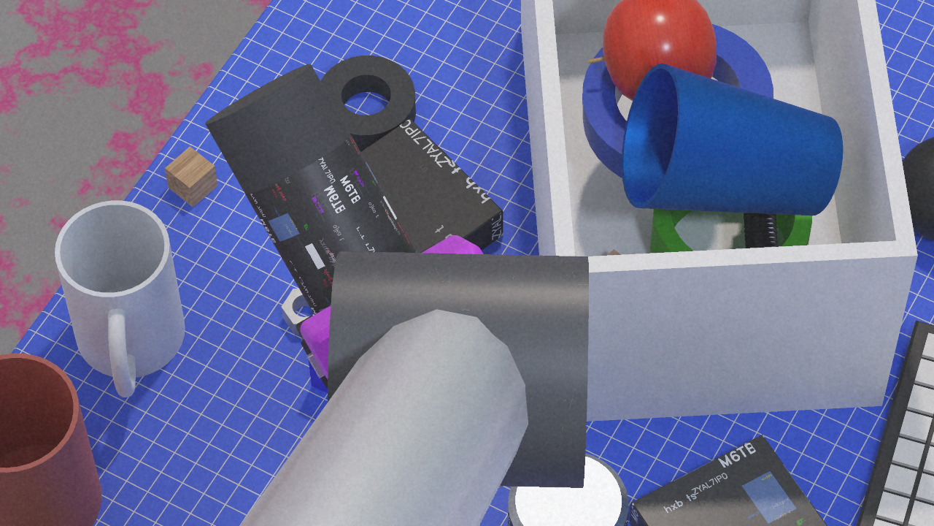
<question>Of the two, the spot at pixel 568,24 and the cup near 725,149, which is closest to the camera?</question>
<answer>the cup near 725,149</answer>
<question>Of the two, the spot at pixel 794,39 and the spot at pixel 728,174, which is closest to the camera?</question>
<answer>the spot at pixel 728,174</answer>
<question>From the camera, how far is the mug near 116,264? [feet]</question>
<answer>approximately 5.6 feet</answer>
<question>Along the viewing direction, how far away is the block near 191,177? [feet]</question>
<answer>approximately 5.8 feet</answer>
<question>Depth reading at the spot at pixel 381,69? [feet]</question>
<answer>approximately 5.9 feet</answer>
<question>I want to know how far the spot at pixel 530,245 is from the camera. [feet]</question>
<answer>approximately 5.7 feet</answer>
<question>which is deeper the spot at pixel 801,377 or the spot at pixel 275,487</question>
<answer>the spot at pixel 801,377</answer>
